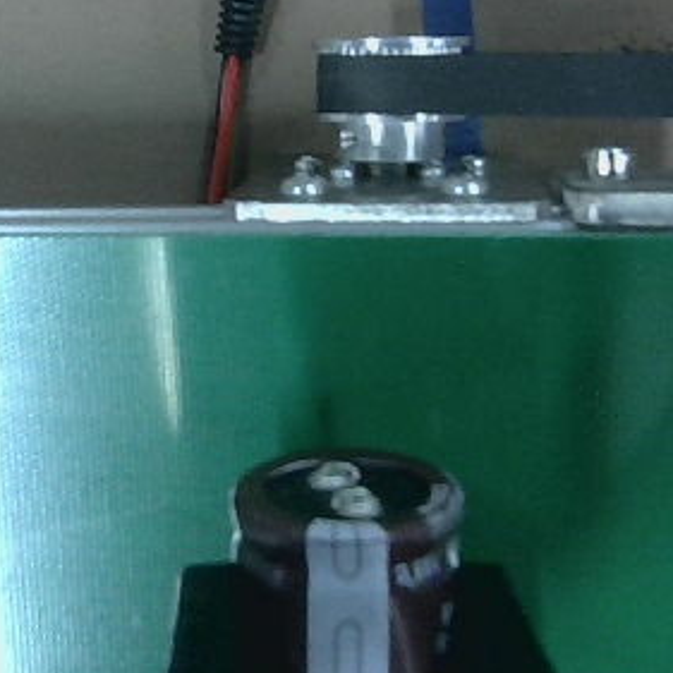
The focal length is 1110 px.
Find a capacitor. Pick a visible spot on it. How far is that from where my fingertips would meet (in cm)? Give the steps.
Where the fingertips would meet: at (343, 631), depth ≈ 16.0 cm
Capacitor: at (346, 532), depth ≈ 12.9 cm
Ahead = object depth - fingertip depth = 12.9 - 16.0 = -3.1 cm
Right of the fingertips ≈ -0.2 cm
Down from the fingertips ≈ -2.3 cm
Straight-line distance = √(ahead² + right² + down²) = √((-3.1)² + (-0.2)² + (-2.3)²) = 3.9 cm
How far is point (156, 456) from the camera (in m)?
0.18
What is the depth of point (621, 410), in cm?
16.7
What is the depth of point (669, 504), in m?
0.17
